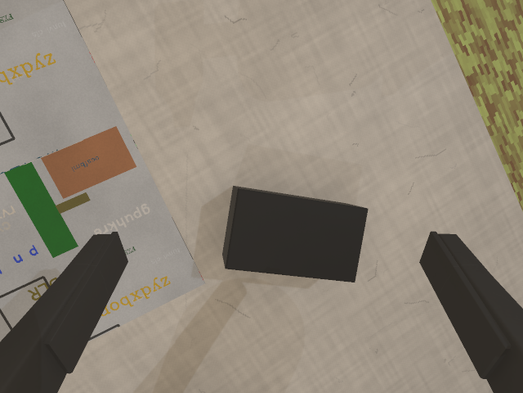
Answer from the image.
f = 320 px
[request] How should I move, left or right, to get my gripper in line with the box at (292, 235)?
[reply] right
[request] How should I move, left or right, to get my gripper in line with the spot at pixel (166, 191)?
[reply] left
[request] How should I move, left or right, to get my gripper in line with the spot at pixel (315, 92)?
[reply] right
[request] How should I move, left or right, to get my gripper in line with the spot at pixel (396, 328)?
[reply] right
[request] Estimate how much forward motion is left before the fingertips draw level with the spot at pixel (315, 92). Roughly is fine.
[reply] 11 centimeters
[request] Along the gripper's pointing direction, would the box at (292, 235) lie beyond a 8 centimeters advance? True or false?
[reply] false
